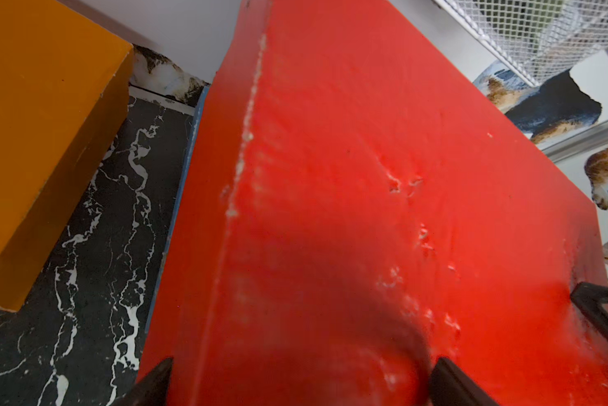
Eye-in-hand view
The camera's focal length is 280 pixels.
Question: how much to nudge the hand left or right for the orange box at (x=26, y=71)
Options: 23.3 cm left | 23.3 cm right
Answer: 23.3 cm left

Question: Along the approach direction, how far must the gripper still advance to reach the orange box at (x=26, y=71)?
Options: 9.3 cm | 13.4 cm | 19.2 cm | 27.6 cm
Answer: 19.2 cm

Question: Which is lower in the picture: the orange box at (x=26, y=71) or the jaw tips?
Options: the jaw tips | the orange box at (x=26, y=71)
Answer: the jaw tips

